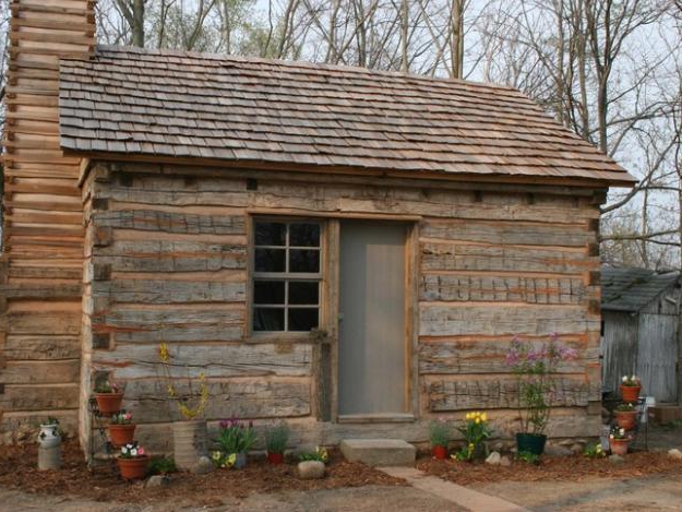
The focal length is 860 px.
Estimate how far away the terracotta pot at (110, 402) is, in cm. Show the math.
Edge pixels: (94, 398), (122, 398)
Physical size ~ 26.9 cm
Size in the image = 122 - 94 = 28 px
Depth = focal length * physical size / size in the image = 860 * 26.9 / 28 = 826.2 cm
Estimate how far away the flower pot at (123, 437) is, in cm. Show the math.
Edge pixels: (107, 428), (135, 428)
Physical size ~ 27.1 cm
Size in the image = 135 - 107 = 28 px
Depth = focal length * physical size / size in the image = 860 * 27.1 / 28 = 832.4 cm
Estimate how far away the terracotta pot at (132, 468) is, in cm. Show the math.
Edge pixels: (115, 462), (149, 462)
Physical size ~ 31.3 cm
Size in the image = 149 - 115 = 34 px
Depth = focal length * physical size / size in the image = 860 * 31.3 / 34 = 791.7 cm
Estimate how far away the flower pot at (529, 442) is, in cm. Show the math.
Edge pixels: (516, 443), (545, 443)
Physical size ~ 32.2 cm
Size in the image = 545 - 516 = 29 px
Depth = focal length * physical size / size in the image = 860 * 32.2 / 29 = 954.9 cm
